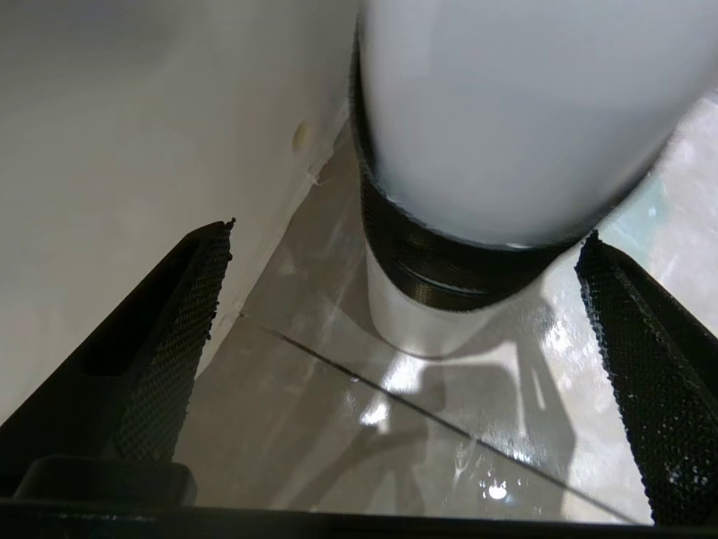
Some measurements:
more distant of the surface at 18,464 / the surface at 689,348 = the surface at 689,348
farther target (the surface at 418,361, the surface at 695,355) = the surface at 418,361
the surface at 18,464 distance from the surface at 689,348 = 10.8 centimetres
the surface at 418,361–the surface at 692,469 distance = 18.1 centimetres
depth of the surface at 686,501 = 7.6 centimetres
